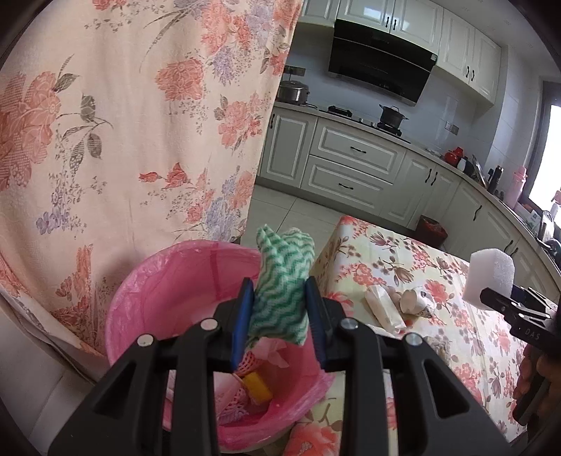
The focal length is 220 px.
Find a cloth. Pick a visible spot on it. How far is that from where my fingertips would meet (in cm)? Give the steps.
Where the fingertips would meet: at (278, 287), depth ≈ 13.1 cm
Cloth: at (279, 315), depth ≈ 10.5 cm
Ahead = object depth - fingertip depth = 10.5 - 13.1 = -2.6 cm
Right of the fingertips ≈ 0.0 cm
Down from the fingertips ≈ 0.9 cm
Distance = √(ahead² + right² + down²) = √((-2.6)² + 0.0² + 0.9²) = 2.8 cm
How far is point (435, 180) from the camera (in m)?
1.421
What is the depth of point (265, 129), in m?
0.574
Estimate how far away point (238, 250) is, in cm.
28.1
